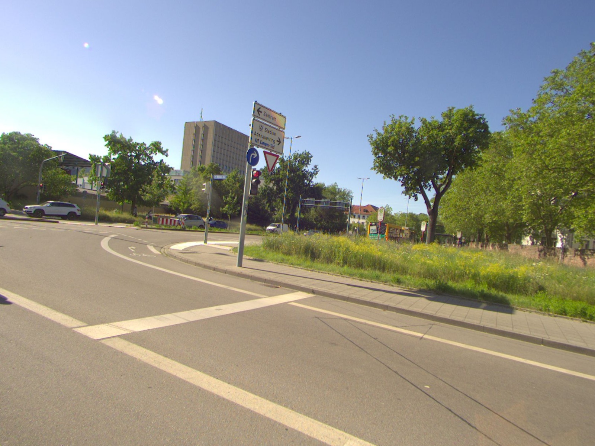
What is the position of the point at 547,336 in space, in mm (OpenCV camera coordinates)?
(4975, 2194, 7505)

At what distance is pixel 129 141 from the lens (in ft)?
167

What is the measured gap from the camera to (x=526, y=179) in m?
35.2

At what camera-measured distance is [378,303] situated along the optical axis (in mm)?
8844

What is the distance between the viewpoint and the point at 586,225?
2929 cm

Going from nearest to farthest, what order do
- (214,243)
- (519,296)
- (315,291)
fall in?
(315,291)
(519,296)
(214,243)

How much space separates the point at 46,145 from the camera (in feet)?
136

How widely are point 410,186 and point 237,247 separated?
13.2m

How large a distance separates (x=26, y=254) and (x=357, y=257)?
34.9ft

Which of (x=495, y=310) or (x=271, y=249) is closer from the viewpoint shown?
(x=495, y=310)

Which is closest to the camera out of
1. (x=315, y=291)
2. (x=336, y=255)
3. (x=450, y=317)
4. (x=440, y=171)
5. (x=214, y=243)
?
(x=450, y=317)

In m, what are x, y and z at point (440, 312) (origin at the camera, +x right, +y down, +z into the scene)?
(3.31, 2.00, 8.66)

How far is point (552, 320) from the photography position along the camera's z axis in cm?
919

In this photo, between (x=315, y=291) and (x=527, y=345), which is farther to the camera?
(x=315, y=291)

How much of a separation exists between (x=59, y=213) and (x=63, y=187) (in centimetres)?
1347

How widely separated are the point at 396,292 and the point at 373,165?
57.1 ft

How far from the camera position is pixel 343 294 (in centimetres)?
949

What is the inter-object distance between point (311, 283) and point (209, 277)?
2.92 meters

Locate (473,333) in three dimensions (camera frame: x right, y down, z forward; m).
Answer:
(3.55, 2.14, 7.52)

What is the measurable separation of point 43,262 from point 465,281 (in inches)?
484

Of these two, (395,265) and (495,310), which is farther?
(395,265)

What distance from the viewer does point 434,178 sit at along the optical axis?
26809 millimetres

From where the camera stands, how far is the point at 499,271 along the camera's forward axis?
11686 mm
